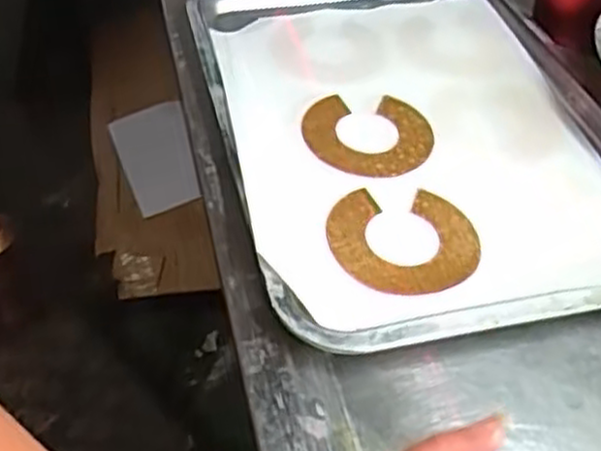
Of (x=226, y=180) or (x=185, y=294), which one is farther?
(x=185, y=294)

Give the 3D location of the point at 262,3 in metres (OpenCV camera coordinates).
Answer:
(-0.031, -0.180, 0.597)

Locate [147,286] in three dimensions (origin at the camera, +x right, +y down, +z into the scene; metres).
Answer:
(-0.236, 0.092, 1.182)

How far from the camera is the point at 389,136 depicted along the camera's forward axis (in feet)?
1.64

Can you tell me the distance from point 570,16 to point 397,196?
0.733ft

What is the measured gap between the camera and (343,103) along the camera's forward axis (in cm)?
52.9

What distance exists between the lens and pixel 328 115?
50.8cm

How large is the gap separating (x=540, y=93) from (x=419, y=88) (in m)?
0.09

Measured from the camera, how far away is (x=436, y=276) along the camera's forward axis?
424 millimetres

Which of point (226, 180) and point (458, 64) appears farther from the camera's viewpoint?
point (458, 64)

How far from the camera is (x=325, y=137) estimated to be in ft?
1.62

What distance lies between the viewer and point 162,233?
1203 mm

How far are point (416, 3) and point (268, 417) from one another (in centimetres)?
38.4

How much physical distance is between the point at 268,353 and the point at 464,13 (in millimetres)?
355

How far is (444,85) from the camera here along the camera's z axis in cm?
54.4

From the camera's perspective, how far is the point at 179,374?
1.19 m

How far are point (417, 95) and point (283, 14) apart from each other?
14.1cm

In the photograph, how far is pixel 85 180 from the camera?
1.48 m

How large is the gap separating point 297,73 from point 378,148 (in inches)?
3.73

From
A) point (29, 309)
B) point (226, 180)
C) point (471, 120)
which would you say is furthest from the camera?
point (29, 309)

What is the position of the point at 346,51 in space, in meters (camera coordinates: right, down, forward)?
(0.034, -0.130, 0.562)

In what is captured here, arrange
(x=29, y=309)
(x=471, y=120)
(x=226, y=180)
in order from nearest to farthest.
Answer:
(x=226, y=180) → (x=471, y=120) → (x=29, y=309)
